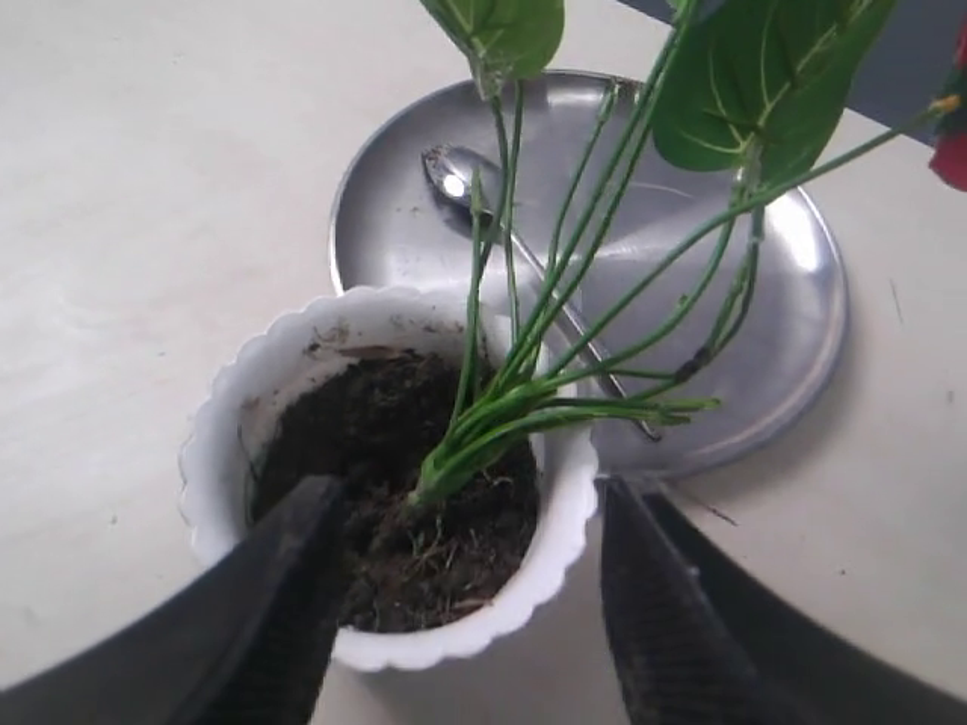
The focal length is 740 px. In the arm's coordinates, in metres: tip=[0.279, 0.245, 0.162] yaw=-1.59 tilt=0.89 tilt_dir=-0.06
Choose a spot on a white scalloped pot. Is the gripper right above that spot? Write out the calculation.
White scalloped pot: at (567, 521)
Going straight down, the gripper lands at: (449, 632)
Error right in the picture ~ 0.034 m
Error up in the picture ~ 0.032 m
Picture right, in the arm's axes = (cos(yaw), sin(yaw)) = (cos(-1.59), sin(-1.59)) = (-0.019, -1.000)
Picture up, in the arm's axes = (-sin(yaw), cos(yaw)) = (1.000, -0.019)
Move = error right * picture right + error up * picture up = 0.034 * (-0.019, -1.000) + 0.032 * (1.000, -0.019) = (0.031, -0.035) m
New position = tip + move = (0.279, 0.245) + (0.031, -0.035) = (0.310, 0.210) m
Distance to move = sqrt(0.031**2 + (-0.035)**2) = 0.047 m
Lined up (within 0.02 m)? 0.047 >= 0.02, so no
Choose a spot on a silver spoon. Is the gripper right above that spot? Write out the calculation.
Silver spoon: at (455, 169)
Going straight down, the gripper lands at: (449, 632)
Error right in the picture ~ -0.002 m
Error up in the picture ~ 0.245 m
Picture right, in the arm's axes = (cos(yaw), sin(yaw)) = (cos(-1.59), sin(-1.59)) = (-0.019, -1.000)
Picture up, in the arm's axes = (-sin(yaw), cos(yaw)) = (1.000, -0.019)
Move = error right * picture right + error up * picture up = -0.002 * (-0.019, -1.000) + 0.245 * (1.000, -0.019) = (0.245, -0.003) m
New position = tip + move = (0.279, 0.245) + (0.245, -0.003) = (0.524, 0.242) m
Distance to move = sqrt(0.245**2 + (-0.003)**2) = 0.245 m
Lined up (within 0.02 m)? 0.245 >= 0.02, so no
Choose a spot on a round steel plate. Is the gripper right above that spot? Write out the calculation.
Round steel plate: at (786, 317)
Going straight down, the gripper lands at: (449, 632)
Error right in the picture ~ 0.166 m
Error up in the picture ~ 0.164 m
Picture right, in the arm's axes = (cos(yaw), sin(yaw)) = (cos(-1.59), sin(-1.59)) = (-0.019, -1.000)
Picture up, in the arm's axes = (-sin(yaw), cos(yaw)) = (1.000, -0.019)
Move = error right * picture right + error up * picture up = 0.166 * (-0.019, -1.000) + 0.164 * (1.000, -0.019) = (0.161, -0.169) m
New position = tip + move = (0.279, 0.245) + (0.161, -0.169) = (0.440, 0.076) m
Distance to move = sqrt(0.161**2 + (-0.169)**2) = 0.233 m
Lined up (within 0.02 m)? 0.233 >= 0.02, so no
